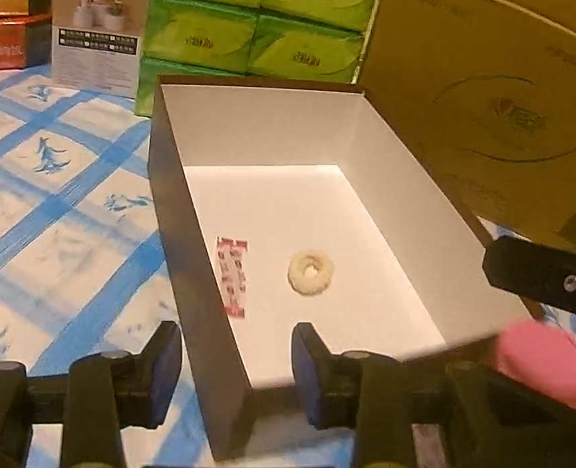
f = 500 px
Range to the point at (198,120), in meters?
0.516 m
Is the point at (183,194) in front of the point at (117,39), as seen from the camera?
Yep
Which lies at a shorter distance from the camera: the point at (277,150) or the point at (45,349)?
The point at (45,349)
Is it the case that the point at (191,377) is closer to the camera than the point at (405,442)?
Nope
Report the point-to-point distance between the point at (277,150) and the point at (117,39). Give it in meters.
0.256 m
